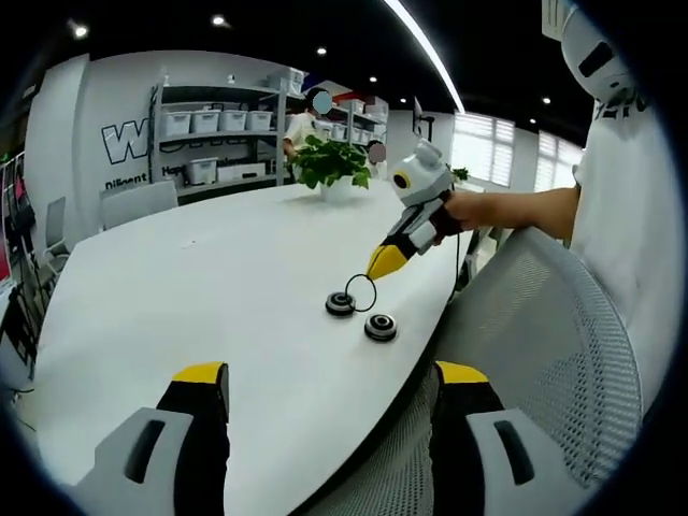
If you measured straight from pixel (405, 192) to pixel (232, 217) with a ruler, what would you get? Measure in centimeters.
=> Roughly 64.4 centimeters.
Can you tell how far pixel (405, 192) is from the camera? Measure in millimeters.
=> Roughly 290 millimeters.
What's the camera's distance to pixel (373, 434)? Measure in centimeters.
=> Roughly 17.8 centimeters.
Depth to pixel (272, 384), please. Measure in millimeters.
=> Roughly 210 millimeters.
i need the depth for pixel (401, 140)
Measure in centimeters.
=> Roughly 518.3 centimeters.
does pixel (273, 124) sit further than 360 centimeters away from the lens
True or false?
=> False.
